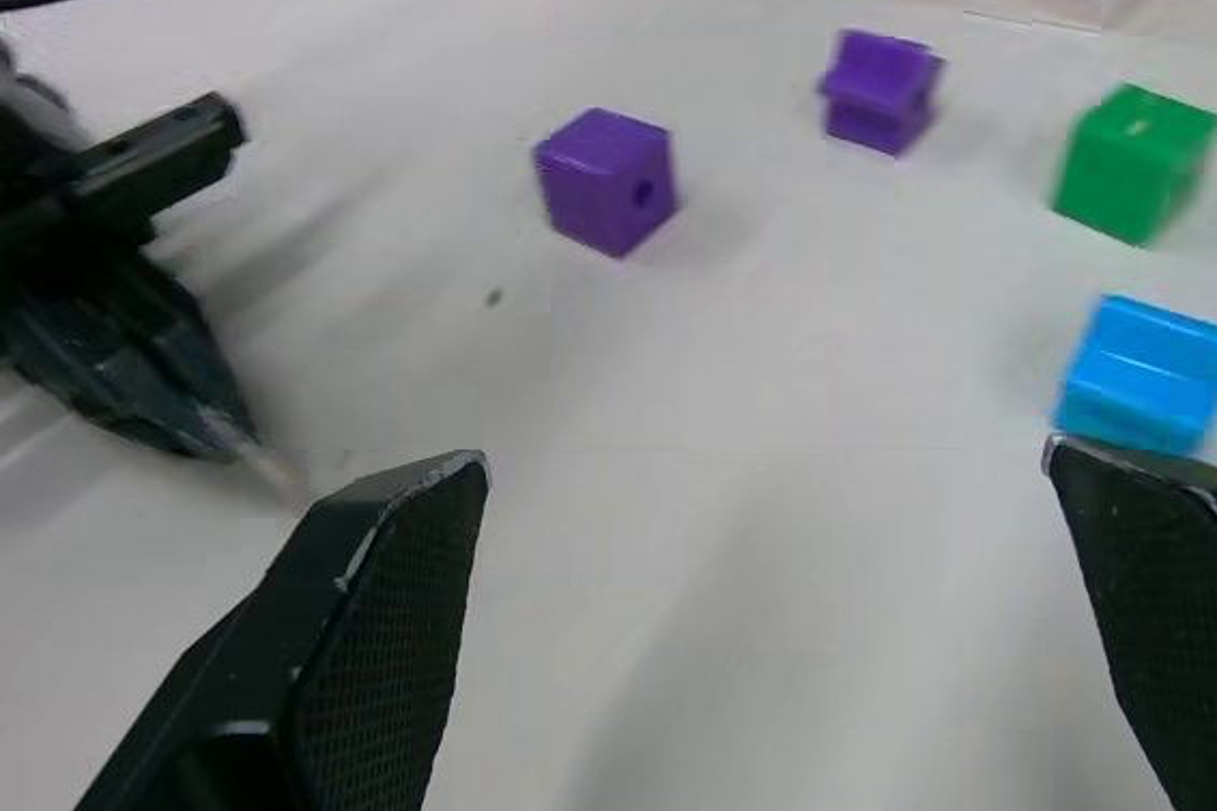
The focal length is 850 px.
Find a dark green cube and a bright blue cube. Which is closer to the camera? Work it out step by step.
Dark green cube: pixel (1134, 160), depth ≈ 21.3 cm
Bright blue cube: pixel (1151, 373), depth ≈ 16.7 cm
Comparison: 16.7 < 21.3
Answer: bright blue cube
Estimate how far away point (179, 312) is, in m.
0.194
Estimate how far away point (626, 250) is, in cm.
24.3
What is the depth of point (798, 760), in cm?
14.5
